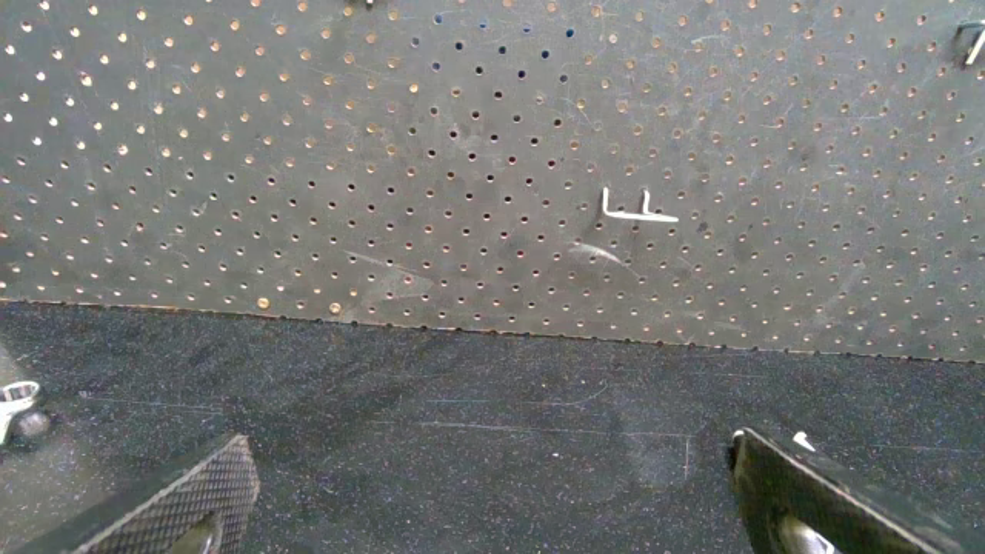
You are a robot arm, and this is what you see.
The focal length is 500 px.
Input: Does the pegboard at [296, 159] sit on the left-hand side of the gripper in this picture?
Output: yes
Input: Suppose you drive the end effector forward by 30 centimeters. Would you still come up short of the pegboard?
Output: no
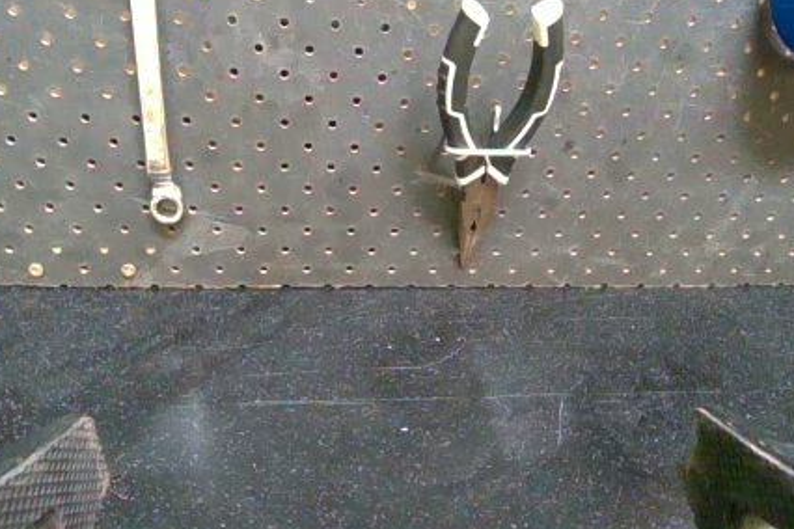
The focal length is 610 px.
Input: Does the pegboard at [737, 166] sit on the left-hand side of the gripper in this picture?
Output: no
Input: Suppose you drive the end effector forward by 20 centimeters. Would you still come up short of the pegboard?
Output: yes
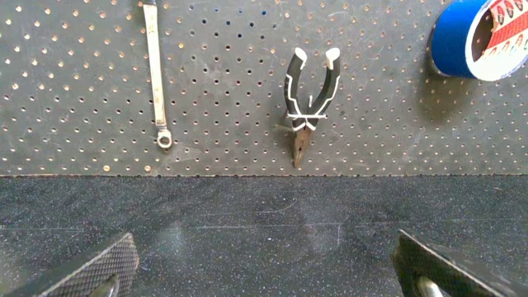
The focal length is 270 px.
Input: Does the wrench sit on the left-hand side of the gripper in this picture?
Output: yes
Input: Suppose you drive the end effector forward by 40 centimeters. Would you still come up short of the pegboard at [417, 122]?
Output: no
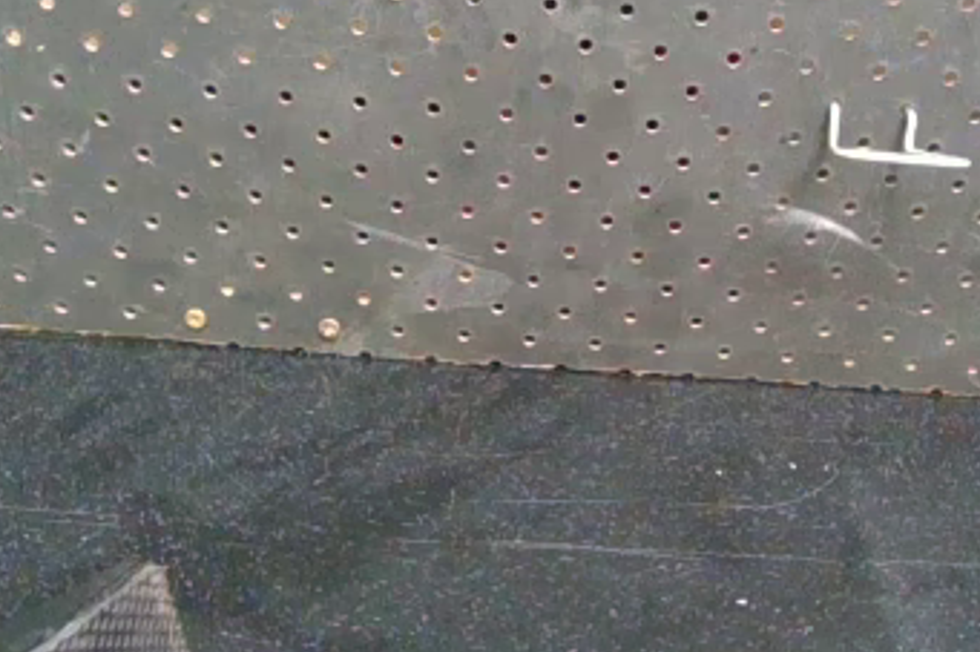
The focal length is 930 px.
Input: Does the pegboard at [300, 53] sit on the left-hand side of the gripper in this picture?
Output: yes
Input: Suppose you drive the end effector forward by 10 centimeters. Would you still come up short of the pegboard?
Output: yes
